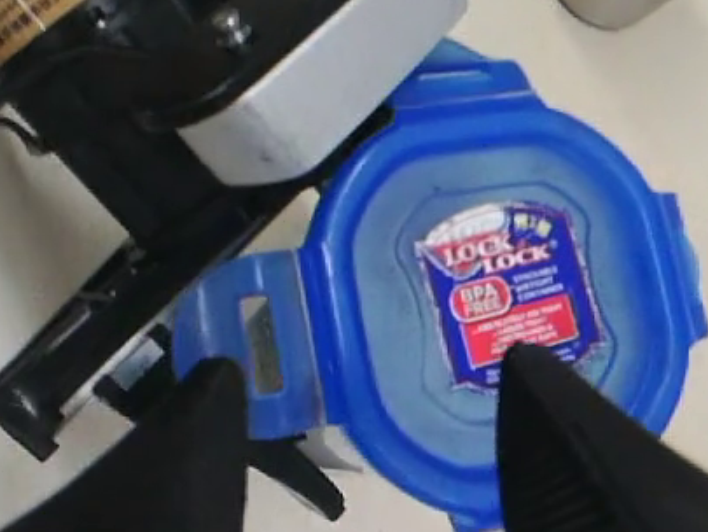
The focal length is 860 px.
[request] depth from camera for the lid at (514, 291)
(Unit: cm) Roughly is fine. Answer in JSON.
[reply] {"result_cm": 19}
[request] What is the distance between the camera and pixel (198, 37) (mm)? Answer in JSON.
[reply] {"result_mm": 165}
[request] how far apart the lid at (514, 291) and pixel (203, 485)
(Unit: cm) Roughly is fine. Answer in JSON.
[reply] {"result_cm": 11}
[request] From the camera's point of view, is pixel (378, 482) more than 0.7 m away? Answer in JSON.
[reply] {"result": false}
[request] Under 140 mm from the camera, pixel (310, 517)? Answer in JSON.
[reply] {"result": false}
